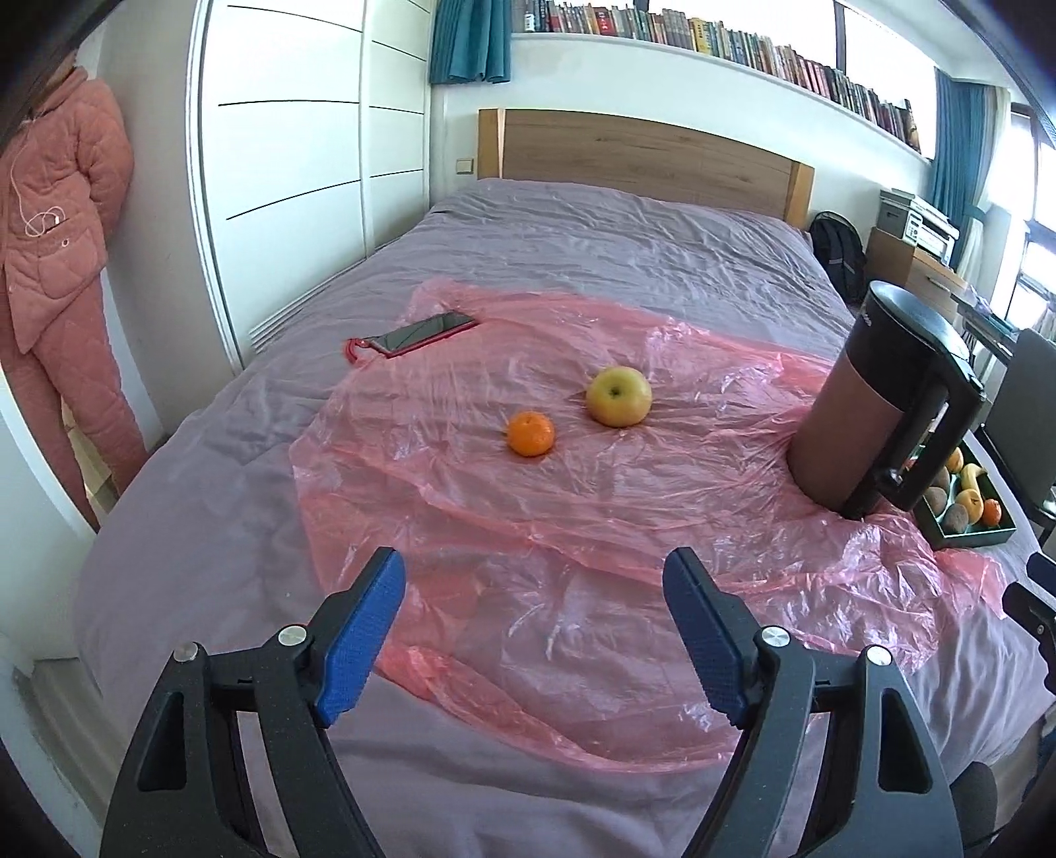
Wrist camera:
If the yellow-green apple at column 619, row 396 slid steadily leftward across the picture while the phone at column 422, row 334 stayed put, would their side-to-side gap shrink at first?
yes
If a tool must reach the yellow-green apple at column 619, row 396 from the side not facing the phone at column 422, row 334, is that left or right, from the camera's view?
right
